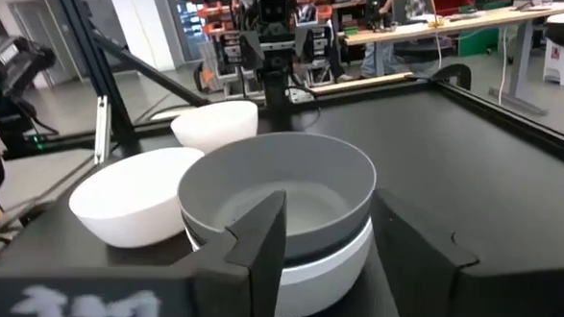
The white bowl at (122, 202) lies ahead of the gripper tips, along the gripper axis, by 25.2 centimetres.
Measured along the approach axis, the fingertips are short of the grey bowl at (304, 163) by 19.3 centimetres.
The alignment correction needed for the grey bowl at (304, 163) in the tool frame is 0.6 centimetres left and 6.7 centimetres down.
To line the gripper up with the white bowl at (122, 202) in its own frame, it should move 23.7 centimetres left and 14.6 centimetres down.
